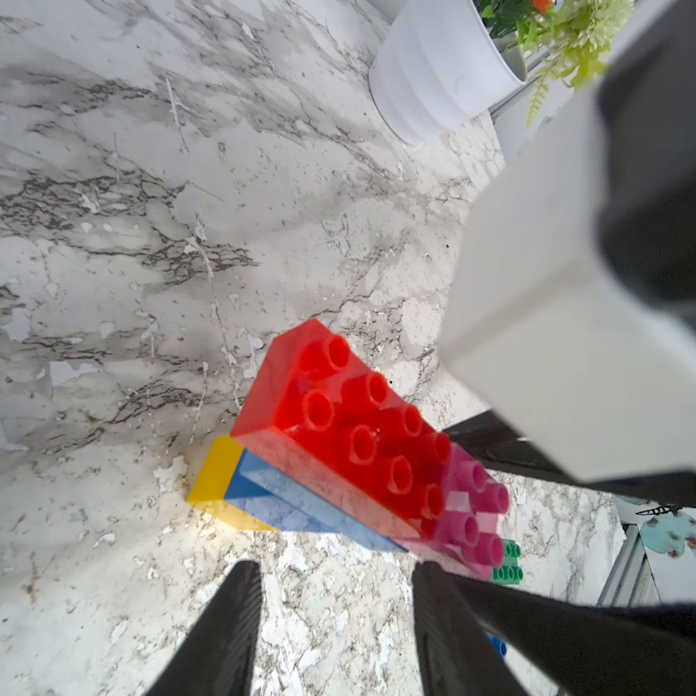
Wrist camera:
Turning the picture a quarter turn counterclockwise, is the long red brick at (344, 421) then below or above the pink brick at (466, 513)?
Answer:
Below
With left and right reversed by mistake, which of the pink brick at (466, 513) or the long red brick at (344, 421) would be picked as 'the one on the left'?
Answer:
The pink brick
